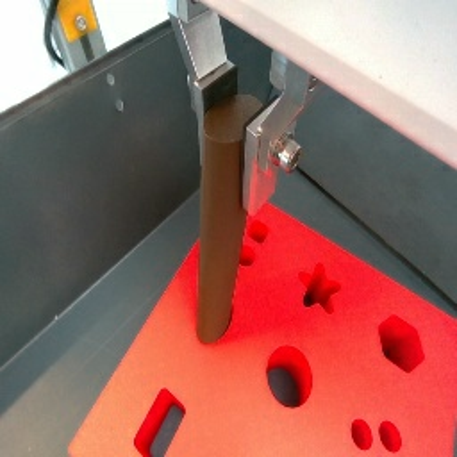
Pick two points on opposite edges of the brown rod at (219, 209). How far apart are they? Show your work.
Actual size ≈ 15.0 cm
Opposite edges: (202, 341), (234, 97)
Apparent size = √((234 - 202)² + (341 - 97)²) = 246 px
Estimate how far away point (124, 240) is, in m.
0.32
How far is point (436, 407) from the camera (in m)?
0.20
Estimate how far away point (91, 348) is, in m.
0.28
